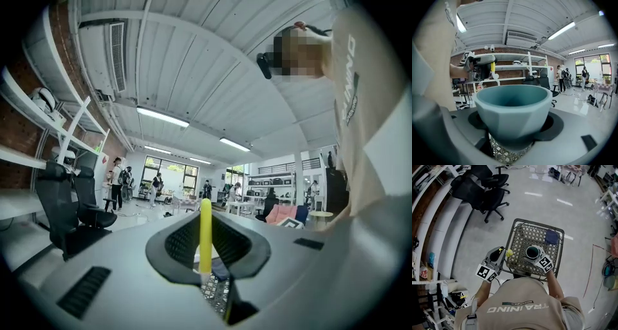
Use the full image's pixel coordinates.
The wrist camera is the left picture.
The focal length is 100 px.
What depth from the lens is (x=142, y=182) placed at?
4787 mm

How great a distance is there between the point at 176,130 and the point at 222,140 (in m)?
1.626

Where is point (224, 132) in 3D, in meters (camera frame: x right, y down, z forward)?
(0.631, -1.026, 2.982)

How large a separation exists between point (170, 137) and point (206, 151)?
1802 mm

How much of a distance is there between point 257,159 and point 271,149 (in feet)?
3.112

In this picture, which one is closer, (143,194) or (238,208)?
(238,208)

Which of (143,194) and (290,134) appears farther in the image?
(143,194)

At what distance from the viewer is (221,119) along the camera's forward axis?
2428 mm

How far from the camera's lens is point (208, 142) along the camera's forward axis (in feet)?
12.019

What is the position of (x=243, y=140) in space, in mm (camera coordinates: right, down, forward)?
(1358, -863, 3248)

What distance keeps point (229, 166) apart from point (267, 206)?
113.38 inches

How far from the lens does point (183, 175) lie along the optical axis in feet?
17.292

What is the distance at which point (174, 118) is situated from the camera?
6.504 feet

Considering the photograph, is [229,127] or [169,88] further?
[229,127]

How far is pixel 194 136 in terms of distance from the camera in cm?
342.4

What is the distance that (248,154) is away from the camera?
4.240m

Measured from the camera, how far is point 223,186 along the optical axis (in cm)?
535.3
